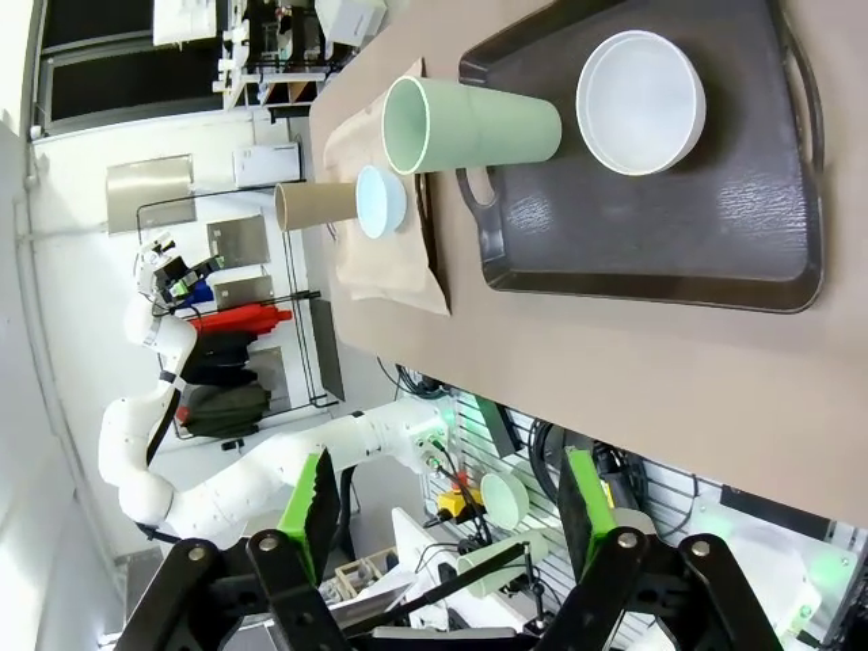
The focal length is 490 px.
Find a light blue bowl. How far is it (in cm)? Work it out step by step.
Location: (381, 195)
Endpoints: (381, 168), (381, 236)
Apparent size = 236 - 168 = 68 px
Physical size: about 10.3 cm
Distance from the camera = focal length * physical size / apparent size = 490 * 10.3 / 68 = 74.2 cm
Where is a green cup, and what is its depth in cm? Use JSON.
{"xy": [441, 125], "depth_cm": 37.3}
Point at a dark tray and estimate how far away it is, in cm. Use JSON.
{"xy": [722, 229], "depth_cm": 33.6}
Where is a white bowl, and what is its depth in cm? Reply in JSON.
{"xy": [640, 95], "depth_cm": 35.5}
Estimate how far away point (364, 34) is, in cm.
234.7
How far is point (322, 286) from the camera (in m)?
4.226
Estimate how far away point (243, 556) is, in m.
0.107
